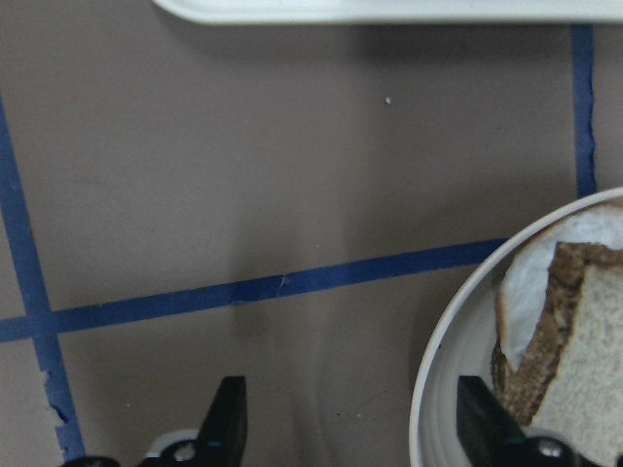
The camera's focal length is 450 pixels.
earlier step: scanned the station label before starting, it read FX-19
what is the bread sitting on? the bread is sitting on a round white plate.
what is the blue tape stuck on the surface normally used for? tape like that is normally used for masking edges or marking out areas.
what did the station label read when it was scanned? the station label read FX-19.
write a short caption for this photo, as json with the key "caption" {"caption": "a gripper over a grey surface marked with blue tape, with sliced bread on a white plate"}
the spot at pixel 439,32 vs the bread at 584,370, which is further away spot at pixel 439,32
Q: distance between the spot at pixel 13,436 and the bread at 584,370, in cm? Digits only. 22.7
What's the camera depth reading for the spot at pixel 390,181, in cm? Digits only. 18.9
